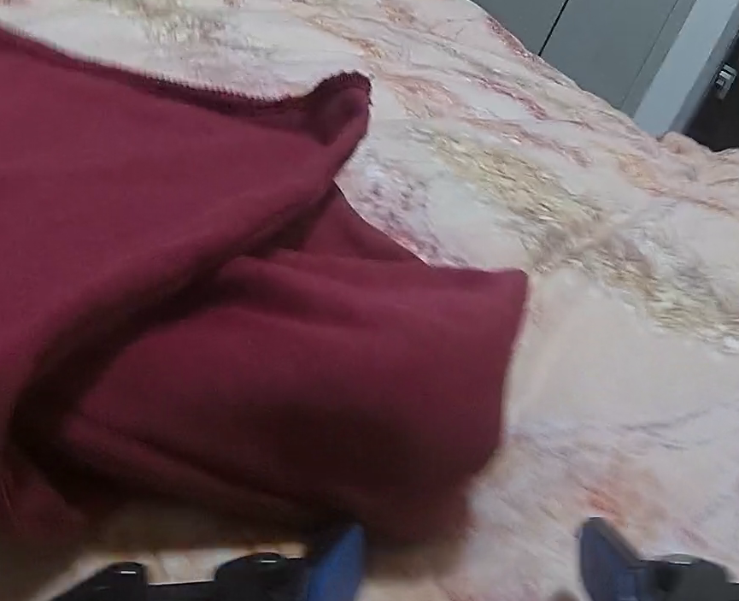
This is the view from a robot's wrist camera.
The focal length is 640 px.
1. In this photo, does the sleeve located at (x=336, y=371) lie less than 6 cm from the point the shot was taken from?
No.
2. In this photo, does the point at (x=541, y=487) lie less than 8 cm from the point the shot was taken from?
No.
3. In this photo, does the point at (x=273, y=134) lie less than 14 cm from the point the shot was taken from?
No.
